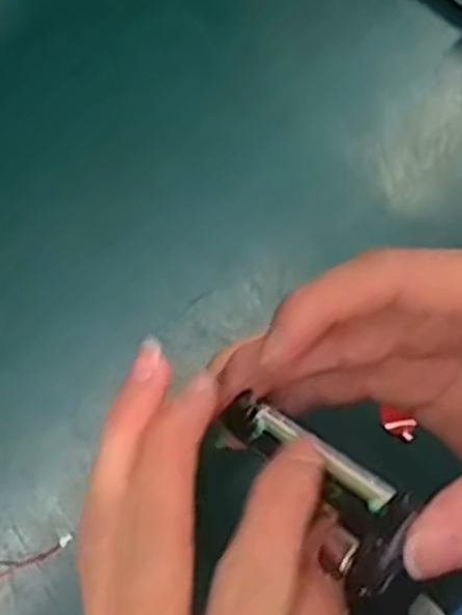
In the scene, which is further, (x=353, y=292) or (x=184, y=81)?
(x=184, y=81)

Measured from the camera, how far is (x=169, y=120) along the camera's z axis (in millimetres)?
392

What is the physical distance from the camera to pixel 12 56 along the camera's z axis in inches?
14.98

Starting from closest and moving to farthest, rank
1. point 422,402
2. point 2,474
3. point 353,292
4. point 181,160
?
point 353,292 < point 422,402 < point 2,474 < point 181,160

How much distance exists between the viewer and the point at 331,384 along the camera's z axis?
29.5 centimetres

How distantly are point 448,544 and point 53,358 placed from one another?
200mm

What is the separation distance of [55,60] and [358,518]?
260 millimetres

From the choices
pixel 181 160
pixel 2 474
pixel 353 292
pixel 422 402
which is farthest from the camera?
pixel 181 160

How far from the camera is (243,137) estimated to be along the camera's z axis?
0.394 meters

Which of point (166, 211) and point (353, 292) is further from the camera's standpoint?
point (166, 211)

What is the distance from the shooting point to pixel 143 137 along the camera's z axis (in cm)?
38.9

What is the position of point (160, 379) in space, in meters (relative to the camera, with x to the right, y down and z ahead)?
(-0.021, 0.021, 0.246)

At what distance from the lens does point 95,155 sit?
1.255 feet

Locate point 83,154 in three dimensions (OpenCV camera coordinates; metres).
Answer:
(-0.070, -0.072, 0.382)

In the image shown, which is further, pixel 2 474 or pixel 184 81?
pixel 184 81

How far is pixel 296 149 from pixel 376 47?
0.067m

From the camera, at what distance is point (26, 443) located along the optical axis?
358 mm

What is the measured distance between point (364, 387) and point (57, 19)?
0.760ft

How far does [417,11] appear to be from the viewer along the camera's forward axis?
1.364 feet

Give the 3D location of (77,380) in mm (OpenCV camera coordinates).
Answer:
(-69, 32, 367)

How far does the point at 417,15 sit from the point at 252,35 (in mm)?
85

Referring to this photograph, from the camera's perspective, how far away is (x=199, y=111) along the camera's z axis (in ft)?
1.299

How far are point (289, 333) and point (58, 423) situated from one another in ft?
0.518
